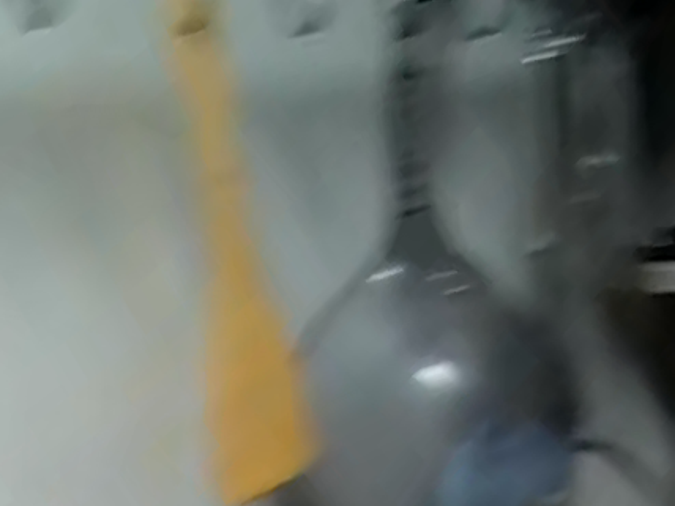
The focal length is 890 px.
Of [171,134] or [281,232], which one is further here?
[281,232]

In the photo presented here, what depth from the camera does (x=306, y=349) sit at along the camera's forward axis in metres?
0.449

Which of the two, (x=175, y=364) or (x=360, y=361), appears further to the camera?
(x=360, y=361)

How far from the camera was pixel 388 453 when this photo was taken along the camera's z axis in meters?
0.447

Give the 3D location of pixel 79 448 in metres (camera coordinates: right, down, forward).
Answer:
(-0.110, 0.084, 0.374)

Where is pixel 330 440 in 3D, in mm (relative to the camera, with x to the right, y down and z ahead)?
(-4, 95, 450)

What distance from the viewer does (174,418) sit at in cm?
38.0

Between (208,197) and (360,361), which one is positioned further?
(360,361)

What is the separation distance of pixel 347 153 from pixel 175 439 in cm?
15.9

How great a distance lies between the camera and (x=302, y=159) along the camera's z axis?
0.444 m

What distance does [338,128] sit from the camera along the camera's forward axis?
43.1 cm

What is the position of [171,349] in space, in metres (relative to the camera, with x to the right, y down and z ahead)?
(-0.070, 0.041, 0.371)

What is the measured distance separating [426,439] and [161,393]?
0.141 metres

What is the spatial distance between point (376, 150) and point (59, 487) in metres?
0.211

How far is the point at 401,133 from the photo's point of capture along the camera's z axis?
0.422 meters

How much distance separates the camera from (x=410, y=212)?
0.436 meters

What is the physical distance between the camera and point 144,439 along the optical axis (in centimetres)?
38.0

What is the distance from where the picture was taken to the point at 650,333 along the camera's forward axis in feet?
1.973

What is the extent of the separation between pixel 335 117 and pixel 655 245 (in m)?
0.282

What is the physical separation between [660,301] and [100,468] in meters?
0.376
